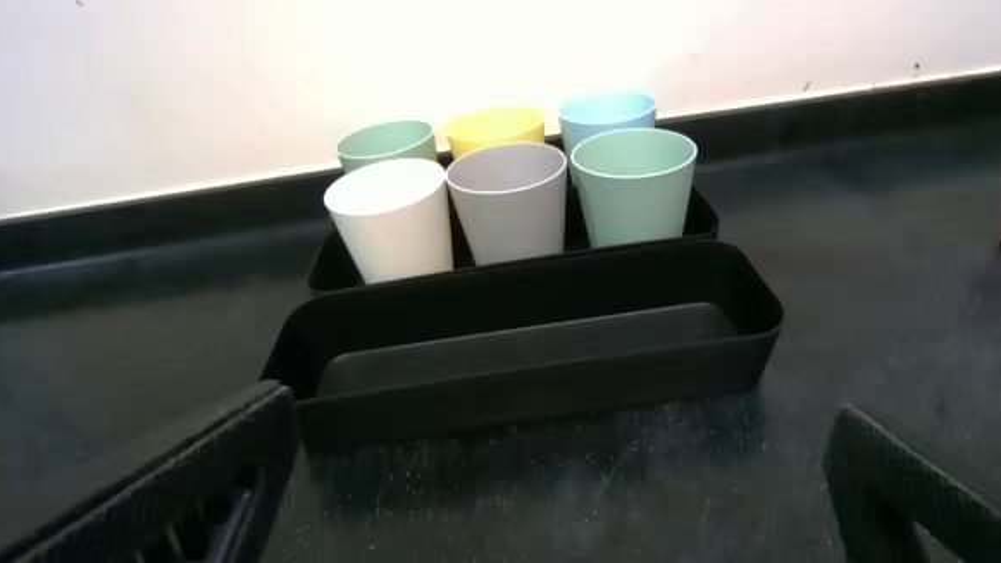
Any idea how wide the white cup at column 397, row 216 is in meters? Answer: 0.067 metres
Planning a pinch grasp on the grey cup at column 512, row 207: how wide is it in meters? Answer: 0.068 metres
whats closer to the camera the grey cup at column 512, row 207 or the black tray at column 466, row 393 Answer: the black tray
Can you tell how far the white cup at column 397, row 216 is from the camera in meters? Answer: 0.330 metres
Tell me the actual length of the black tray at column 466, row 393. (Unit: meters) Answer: 0.267 metres
